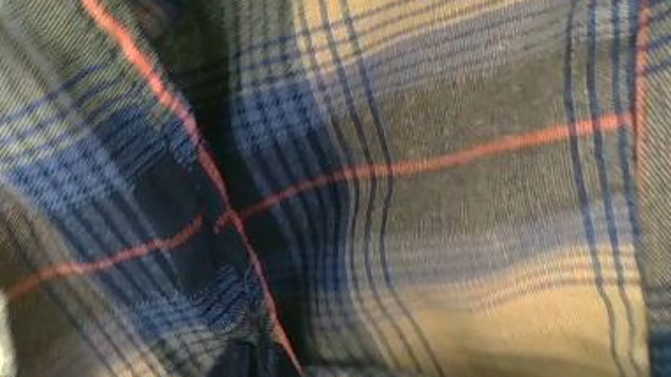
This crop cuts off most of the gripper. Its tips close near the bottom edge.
**How far do the arm's fingertips sit from the cloth @ (448, 117)? In millimetres, please. No need to be exact.**
63 mm

